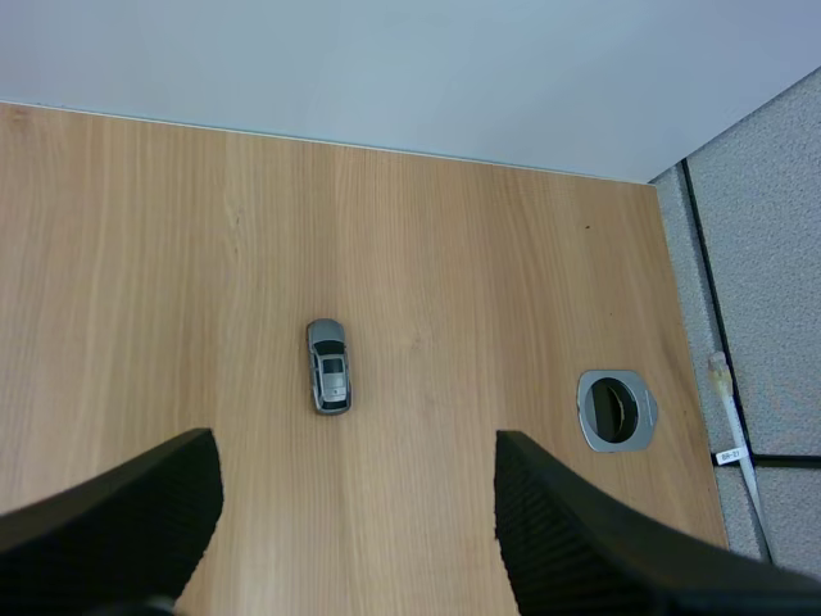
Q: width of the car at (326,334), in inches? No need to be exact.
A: 1
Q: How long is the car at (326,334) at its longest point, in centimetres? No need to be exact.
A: 7
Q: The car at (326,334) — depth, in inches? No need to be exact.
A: 14
